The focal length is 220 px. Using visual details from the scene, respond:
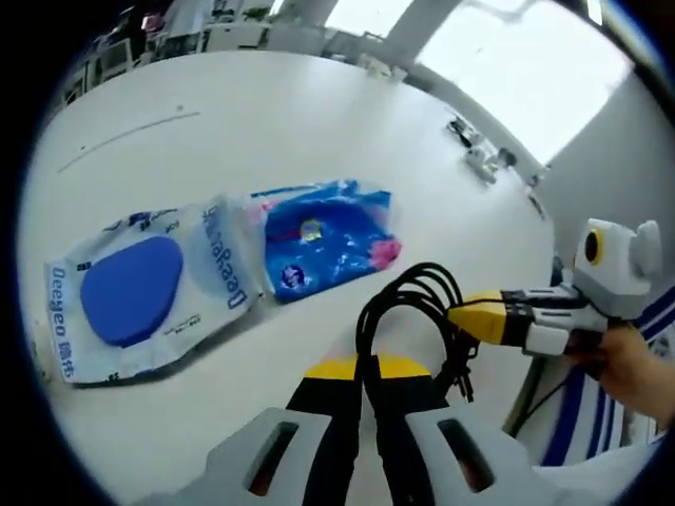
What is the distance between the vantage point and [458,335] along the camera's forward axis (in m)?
0.163

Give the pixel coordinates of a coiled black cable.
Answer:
(410, 316)

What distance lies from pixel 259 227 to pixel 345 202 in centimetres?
8.5

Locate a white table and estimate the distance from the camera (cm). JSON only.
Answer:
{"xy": [316, 116], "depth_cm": 32.0}

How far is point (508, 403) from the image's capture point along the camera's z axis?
0.199 meters

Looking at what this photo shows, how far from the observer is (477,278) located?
0.281 meters

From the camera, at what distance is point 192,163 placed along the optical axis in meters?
0.175

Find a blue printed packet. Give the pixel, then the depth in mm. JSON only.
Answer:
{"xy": [322, 236], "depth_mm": 188}

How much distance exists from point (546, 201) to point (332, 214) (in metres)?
2.053

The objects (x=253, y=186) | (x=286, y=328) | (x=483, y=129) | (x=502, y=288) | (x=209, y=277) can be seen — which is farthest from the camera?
(x=483, y=129)

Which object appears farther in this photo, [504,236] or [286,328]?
[504,236]

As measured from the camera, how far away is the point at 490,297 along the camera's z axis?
0.505 feet

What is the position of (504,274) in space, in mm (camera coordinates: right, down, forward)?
(251, 25, 330)

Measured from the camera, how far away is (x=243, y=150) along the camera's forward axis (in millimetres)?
214

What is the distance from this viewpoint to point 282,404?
12.1 cm

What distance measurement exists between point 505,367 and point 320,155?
37.2cm

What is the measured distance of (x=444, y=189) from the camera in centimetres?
37.1

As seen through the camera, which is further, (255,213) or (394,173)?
(394,173)

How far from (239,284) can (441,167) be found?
0.443 metres

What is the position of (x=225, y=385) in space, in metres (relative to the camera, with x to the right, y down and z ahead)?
(-0.088, 0.082, 0.110)
